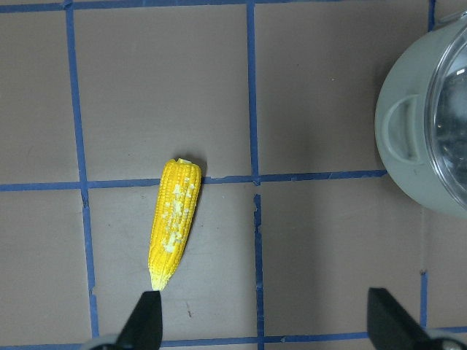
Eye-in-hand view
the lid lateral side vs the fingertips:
Right.
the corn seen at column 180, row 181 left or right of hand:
Left.
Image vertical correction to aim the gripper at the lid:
Up.
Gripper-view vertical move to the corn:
Up.
